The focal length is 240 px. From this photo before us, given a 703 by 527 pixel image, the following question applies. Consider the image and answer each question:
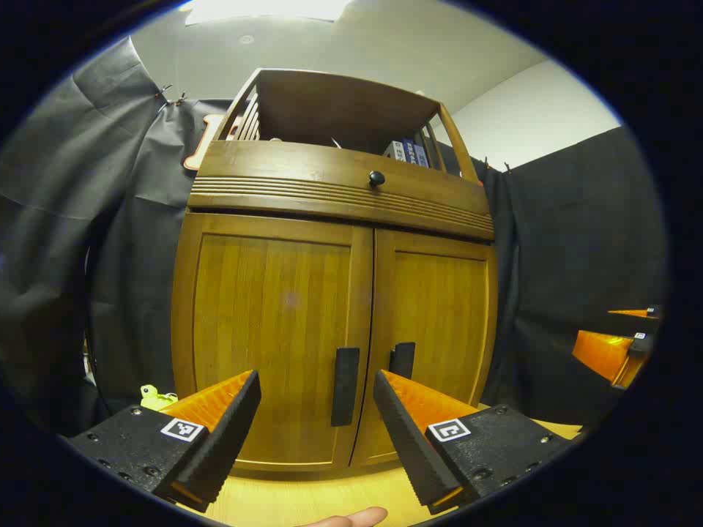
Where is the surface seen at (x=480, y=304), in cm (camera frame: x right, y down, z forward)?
(24.6, 8.4, 39.2)

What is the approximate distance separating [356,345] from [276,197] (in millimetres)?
270

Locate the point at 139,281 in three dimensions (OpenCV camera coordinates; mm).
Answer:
(-625, 60, 484)

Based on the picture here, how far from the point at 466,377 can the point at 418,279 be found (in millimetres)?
247

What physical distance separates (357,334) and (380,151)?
0.786 m

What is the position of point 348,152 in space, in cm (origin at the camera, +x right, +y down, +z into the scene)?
(0.0, -22.3, 37.5)

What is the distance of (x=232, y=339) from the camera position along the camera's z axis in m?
0.267

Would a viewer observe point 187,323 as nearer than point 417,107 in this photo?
Yes

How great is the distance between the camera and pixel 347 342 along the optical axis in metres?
0.314

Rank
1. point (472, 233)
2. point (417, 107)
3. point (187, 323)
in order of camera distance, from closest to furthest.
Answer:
point (187, 323) < point (472, 233) < point (417, 107)

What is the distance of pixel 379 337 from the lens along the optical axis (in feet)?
1.068

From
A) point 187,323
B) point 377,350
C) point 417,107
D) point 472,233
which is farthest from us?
point 417,107

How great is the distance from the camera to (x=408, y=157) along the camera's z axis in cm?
65.1

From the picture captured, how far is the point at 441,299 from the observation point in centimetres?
36.6

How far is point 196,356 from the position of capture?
24.3 cm

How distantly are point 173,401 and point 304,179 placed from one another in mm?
555

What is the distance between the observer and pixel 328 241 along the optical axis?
0.330 m

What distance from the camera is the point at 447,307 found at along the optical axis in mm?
368

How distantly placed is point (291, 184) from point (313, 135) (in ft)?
1.903

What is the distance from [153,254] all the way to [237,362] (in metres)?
0.546

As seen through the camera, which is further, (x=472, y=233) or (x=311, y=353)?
(x=472, y=233)

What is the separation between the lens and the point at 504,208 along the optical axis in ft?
3.262

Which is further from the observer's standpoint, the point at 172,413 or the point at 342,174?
the point at 342,174
